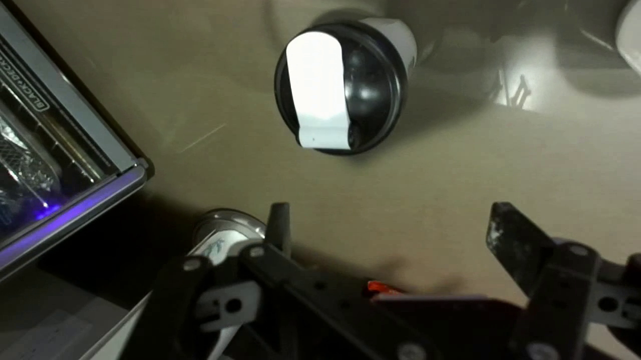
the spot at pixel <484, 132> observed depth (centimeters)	36.7
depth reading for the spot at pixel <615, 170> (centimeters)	34.1
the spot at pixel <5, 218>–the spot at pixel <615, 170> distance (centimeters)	65.6
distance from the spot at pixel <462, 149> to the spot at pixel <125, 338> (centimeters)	42.4
